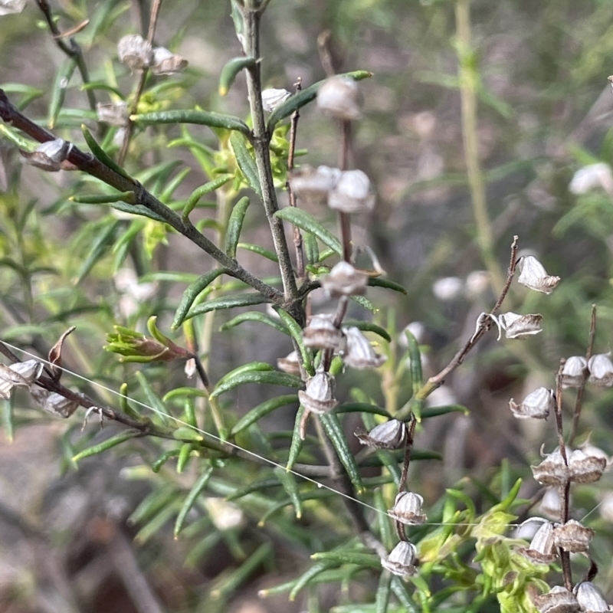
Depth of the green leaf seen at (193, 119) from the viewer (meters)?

0.11 meters from the camera.

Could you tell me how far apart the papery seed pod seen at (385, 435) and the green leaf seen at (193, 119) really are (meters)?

I'd say 0.05 meters.

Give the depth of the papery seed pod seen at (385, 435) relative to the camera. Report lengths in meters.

Close to 0.13 meters.

